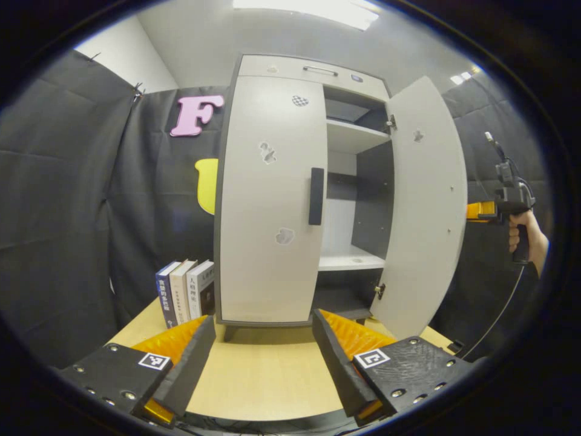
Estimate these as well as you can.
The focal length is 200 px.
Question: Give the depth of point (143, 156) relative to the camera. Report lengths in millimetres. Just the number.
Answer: 807

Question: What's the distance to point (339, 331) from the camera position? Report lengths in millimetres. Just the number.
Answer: 115

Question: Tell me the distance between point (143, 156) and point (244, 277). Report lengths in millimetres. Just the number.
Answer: 962

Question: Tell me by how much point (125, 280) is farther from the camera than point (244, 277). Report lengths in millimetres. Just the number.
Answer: 273

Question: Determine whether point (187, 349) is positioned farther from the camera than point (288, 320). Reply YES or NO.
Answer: NO

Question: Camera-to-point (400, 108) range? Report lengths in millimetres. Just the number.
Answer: 441

